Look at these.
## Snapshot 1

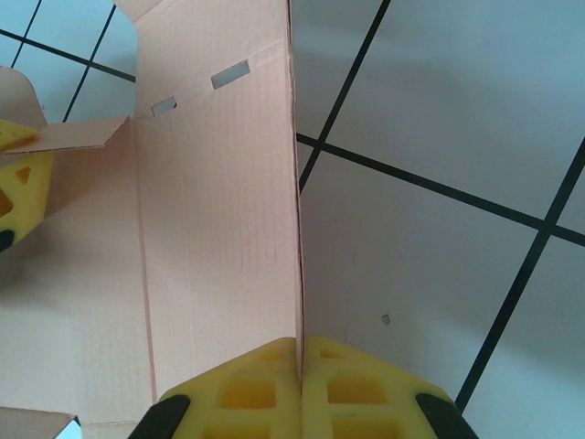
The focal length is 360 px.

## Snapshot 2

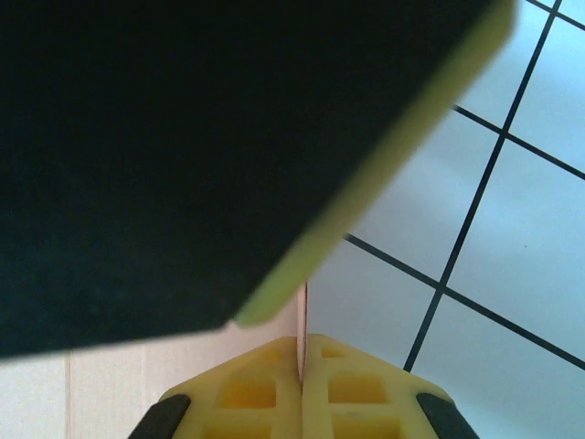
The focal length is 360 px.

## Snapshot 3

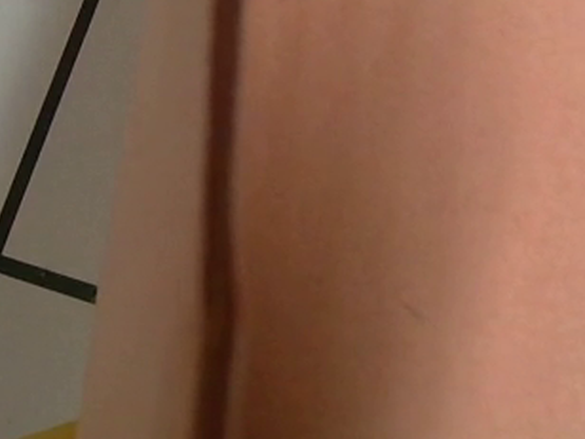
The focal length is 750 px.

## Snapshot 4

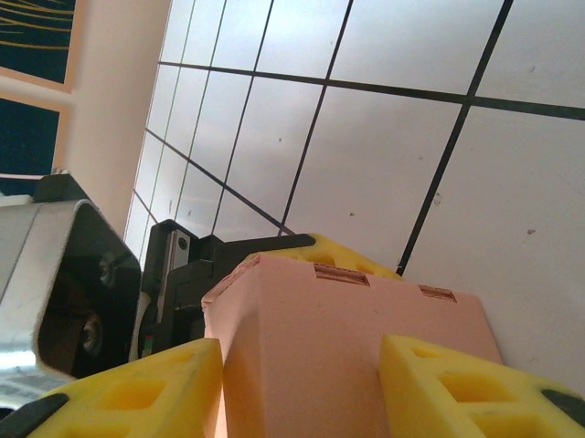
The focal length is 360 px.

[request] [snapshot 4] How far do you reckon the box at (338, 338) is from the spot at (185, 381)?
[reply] About 3.9 cm
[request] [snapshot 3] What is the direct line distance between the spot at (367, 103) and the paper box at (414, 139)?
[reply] About 0.5 cm
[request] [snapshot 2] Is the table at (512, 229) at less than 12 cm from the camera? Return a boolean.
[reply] False
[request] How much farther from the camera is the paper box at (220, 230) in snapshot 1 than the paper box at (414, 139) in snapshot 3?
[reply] 7.5 cm
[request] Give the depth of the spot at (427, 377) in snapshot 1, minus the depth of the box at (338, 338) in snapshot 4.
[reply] 4.9 cm
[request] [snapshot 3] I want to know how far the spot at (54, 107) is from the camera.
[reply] About 18.1 cm
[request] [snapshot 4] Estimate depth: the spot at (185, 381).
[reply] About 6.9 cm
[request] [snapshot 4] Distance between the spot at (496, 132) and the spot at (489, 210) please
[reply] About 3.1 cm
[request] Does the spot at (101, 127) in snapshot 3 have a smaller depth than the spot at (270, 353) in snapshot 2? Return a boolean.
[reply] False
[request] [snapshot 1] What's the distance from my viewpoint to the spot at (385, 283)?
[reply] About 15.2 cm
